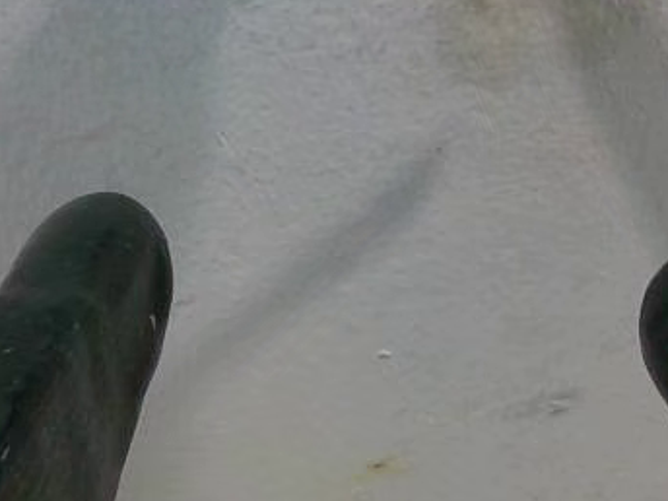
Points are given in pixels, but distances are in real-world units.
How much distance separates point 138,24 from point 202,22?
0.053ft

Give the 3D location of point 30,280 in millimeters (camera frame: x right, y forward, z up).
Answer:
(-30, 80, -3)

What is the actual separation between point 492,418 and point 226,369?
0.111 m

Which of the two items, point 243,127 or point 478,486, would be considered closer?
point 243,127

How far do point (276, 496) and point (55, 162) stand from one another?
0.160 meters

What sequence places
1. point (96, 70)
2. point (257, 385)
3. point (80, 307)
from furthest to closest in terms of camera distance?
point (257, 385)
point (96, 70)
point (80, 307)

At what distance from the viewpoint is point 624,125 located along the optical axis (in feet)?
0.822

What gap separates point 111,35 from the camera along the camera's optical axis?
0.658ft

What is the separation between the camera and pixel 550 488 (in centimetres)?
34.5

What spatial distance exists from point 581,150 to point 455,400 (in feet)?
0.355

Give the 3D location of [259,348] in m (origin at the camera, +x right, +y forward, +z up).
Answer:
(-0.025, 0.267, -0.033)

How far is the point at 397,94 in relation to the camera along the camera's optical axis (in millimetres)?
228

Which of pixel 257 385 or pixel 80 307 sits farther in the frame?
pixel 257 385

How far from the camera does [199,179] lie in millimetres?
229

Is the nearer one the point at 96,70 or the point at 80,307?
the point at 80,307

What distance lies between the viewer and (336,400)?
288mm

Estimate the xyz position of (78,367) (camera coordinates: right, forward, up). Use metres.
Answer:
(-0.023, 0.072, -0.011)

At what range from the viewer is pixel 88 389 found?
74 mm

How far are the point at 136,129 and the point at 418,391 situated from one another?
0.145 m

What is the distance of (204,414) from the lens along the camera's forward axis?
0.277 meters

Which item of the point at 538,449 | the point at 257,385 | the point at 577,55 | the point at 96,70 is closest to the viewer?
the point at 96,70

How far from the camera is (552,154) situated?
251 millimetres

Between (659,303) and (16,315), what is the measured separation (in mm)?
77
